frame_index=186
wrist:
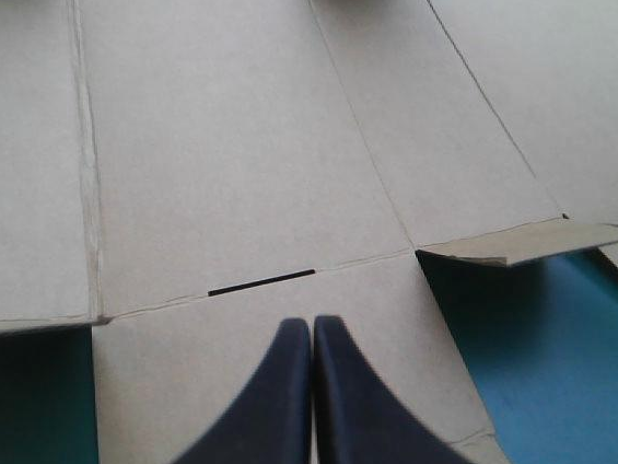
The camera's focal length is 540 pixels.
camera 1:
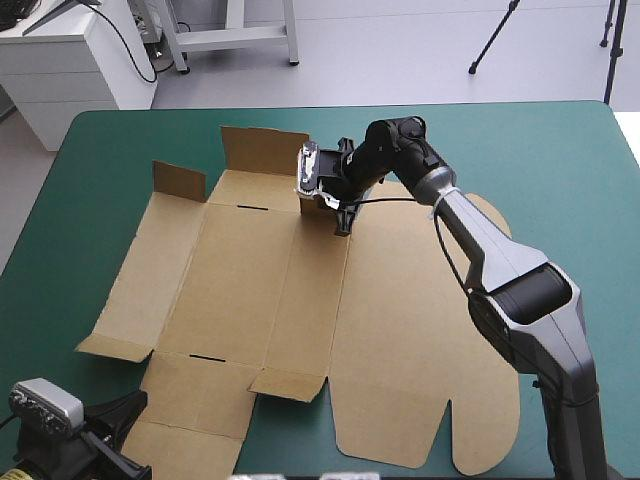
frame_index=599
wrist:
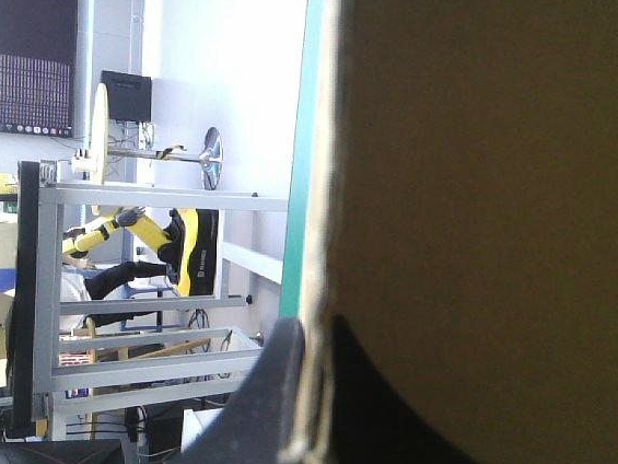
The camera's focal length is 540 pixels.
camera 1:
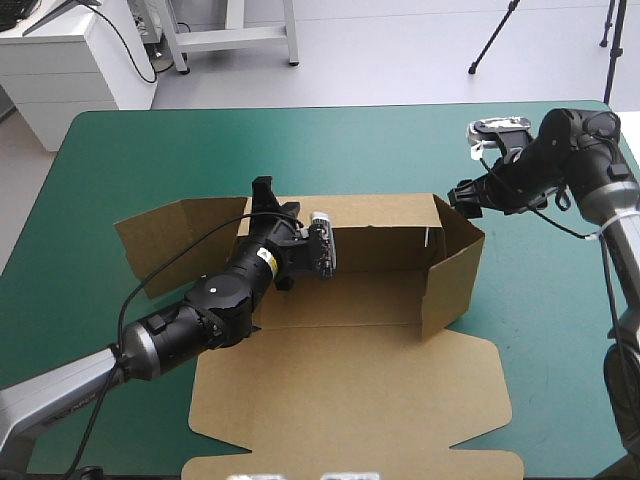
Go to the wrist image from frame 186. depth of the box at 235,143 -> It's roughly 36.5 cm from the lens.
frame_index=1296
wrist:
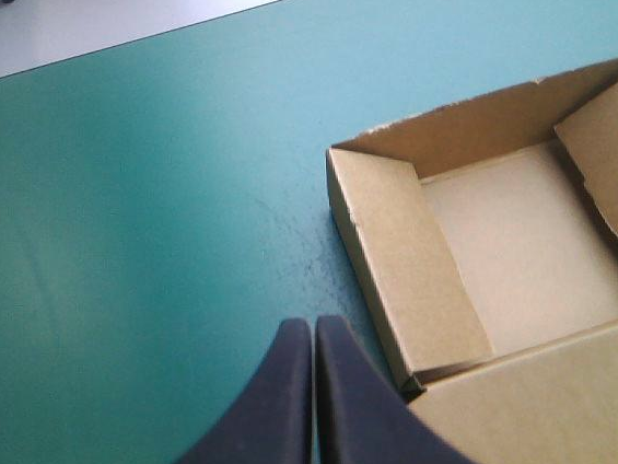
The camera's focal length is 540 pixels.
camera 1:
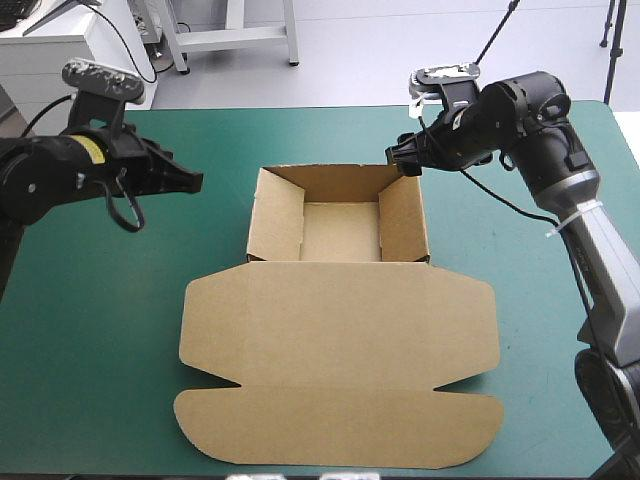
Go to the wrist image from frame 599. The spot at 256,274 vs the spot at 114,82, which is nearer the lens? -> I'd say the spot at 256,274.
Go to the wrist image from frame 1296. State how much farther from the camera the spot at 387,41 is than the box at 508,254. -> Something like 11.0 cm.
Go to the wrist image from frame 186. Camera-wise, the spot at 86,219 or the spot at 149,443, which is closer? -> The spot at 149,443 is nearer the lens.
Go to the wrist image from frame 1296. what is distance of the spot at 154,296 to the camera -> The camera is 49.1 cm from the spot at 154,296.
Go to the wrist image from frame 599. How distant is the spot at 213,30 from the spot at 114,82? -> approx 192.8 cm
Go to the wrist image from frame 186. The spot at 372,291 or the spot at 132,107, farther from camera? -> The spot at 132,107 is farther.
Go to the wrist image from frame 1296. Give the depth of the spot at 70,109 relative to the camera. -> Somewhere near 58.4 cm.
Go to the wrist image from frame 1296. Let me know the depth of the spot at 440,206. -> Roughly 50.5 cm.
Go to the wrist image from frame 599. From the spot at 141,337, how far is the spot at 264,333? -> ~79.3 cm
